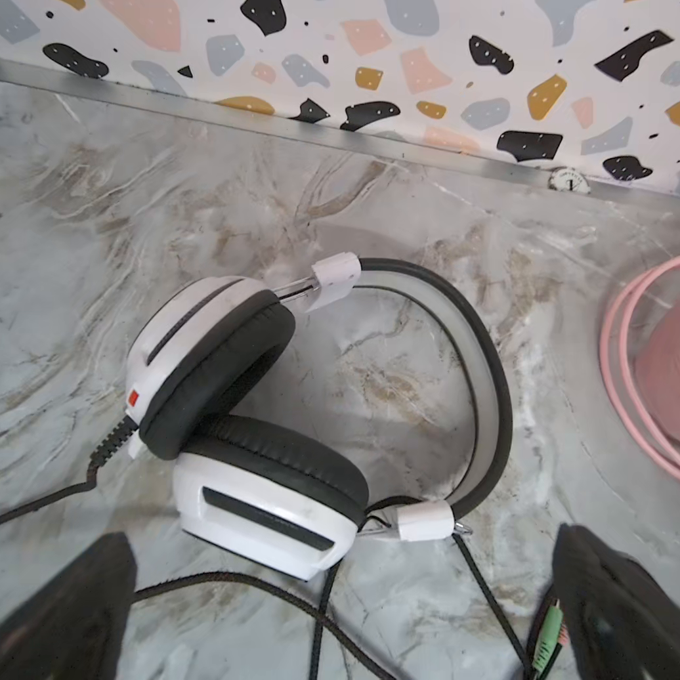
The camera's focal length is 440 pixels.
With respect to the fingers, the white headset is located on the left.
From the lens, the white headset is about 19.0 cm away.
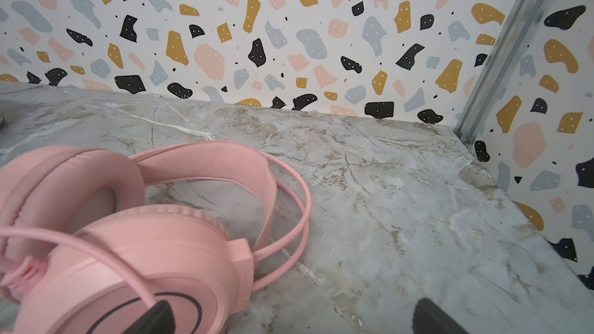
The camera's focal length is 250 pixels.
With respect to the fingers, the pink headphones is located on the left.
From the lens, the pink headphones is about 11.9 cm away.
